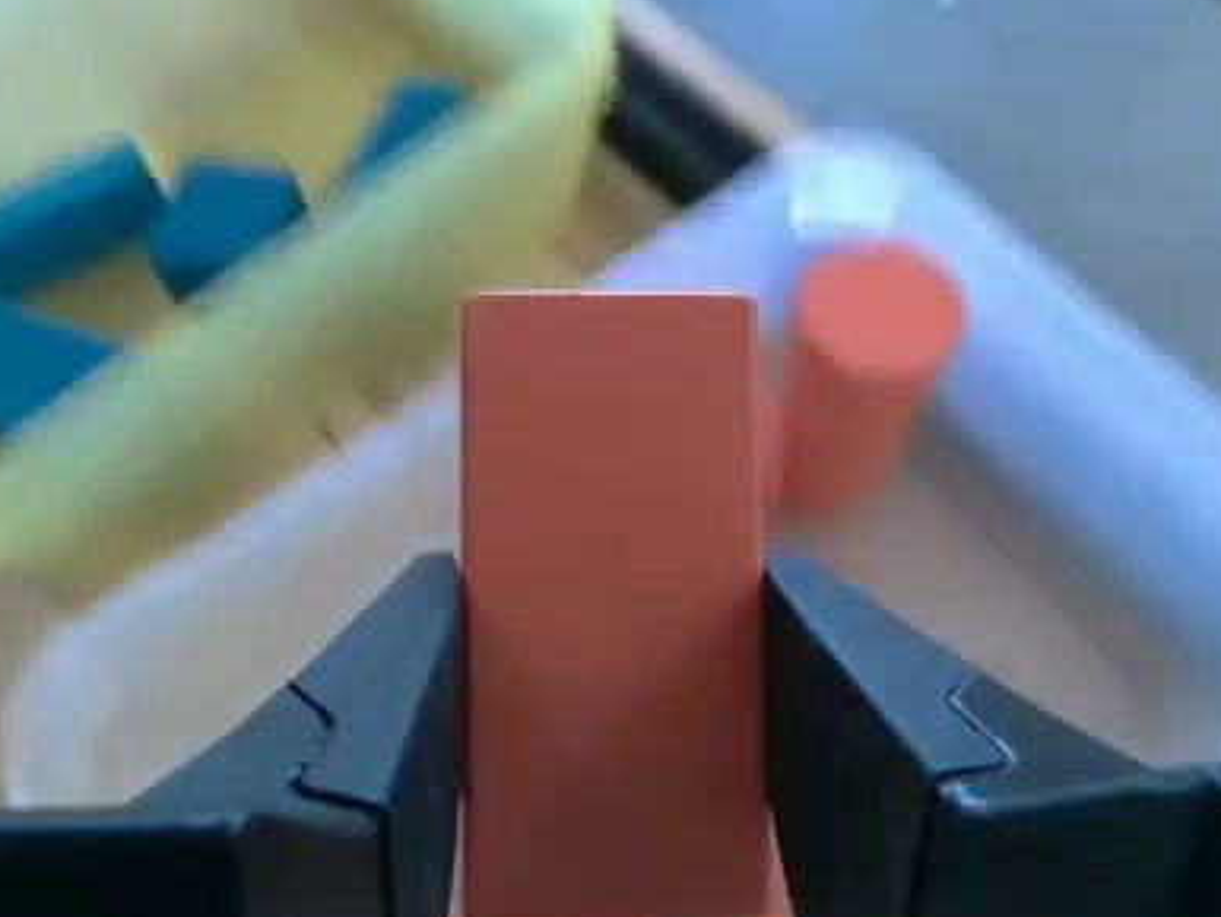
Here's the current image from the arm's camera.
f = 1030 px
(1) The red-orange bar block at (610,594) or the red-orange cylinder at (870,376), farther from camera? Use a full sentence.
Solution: Comparing the red-orange cylinder at (870,376) and the red-orange bar block at (610,594), the more distant object is the red-orange cylinder.
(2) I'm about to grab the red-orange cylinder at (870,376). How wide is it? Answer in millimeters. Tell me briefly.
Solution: The red-orange cylinder at (870,376) measures 26 mm across.
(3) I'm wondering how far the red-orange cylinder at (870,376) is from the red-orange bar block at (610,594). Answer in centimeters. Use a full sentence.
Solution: From the red-orange bar block at (610,594) to the red-orange cylinder at (870,376) it is 10.4 cm.
